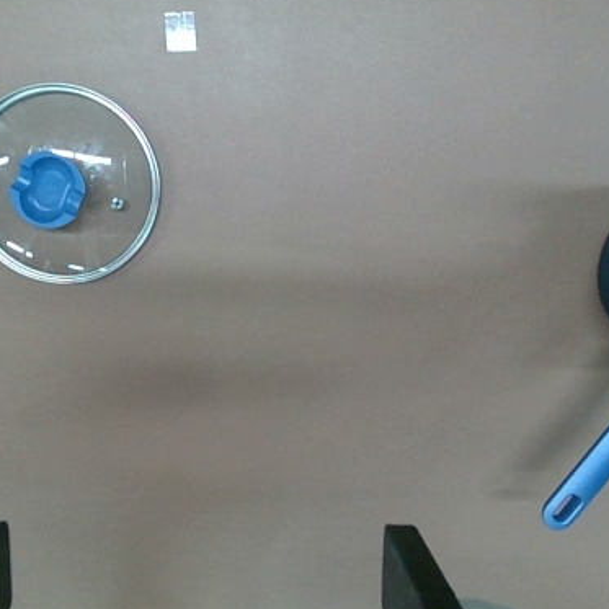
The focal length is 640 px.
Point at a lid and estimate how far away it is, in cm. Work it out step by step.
Location: (59, 167)
Endpoints: (59, 84), (59, 283)
Size in pixels = 283 - 84 = 199 px
True size ≈ 17.1 cm
Distance from the camera = focal length * true size / size in pixels = 640 * 17.1 / 199 = 55.0 cm
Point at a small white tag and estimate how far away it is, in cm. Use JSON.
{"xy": [178, 20], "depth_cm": 51.8}
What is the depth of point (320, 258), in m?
0.57
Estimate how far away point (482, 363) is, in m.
0.60
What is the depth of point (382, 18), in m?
0.52
